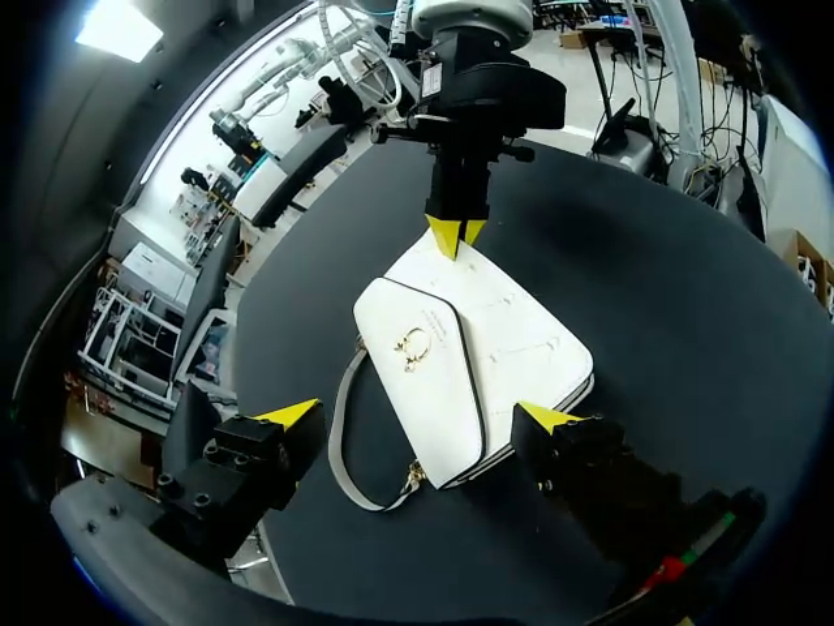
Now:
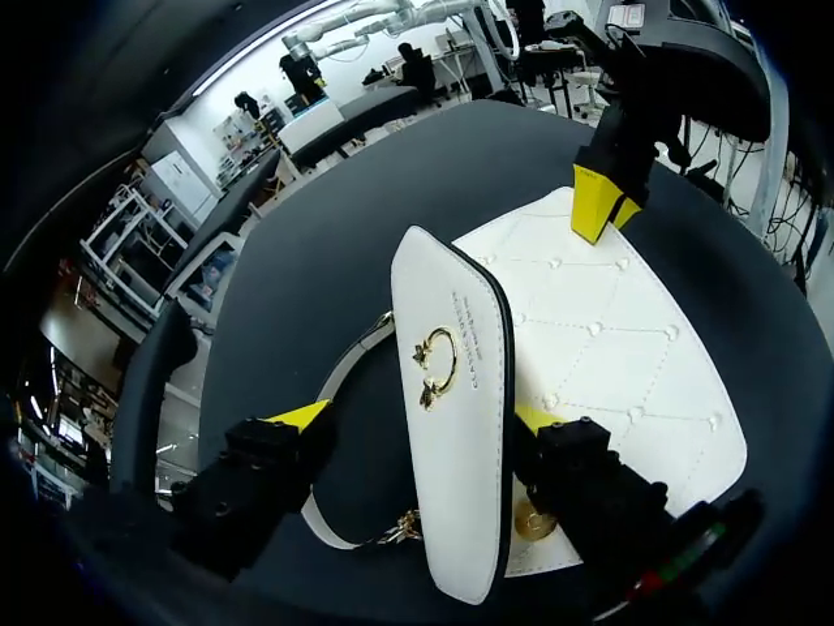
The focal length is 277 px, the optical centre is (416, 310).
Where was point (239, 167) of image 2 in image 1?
[204, 241]
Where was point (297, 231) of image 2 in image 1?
[281, 295]
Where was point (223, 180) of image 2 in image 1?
[193, 257]
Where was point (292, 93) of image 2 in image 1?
[232, 156]
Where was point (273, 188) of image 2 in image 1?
[242, 253]
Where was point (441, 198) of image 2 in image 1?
[380, 240]
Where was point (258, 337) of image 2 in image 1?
[277, 387]
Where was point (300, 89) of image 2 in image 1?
[239, 150]
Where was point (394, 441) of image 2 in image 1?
[388, 424]
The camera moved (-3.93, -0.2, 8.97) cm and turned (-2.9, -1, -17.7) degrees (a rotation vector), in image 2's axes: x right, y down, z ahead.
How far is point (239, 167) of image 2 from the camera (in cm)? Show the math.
Same point in image 1: (204, 241)
Lens distortion: too large to triangulate
Estimated depth ≈ 371.2 cm
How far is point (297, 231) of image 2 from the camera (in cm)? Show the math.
Same point in image 1: (281, 295)
Lens distortion: too large to triangulate
Estimated depth ≈ 44.6 cm
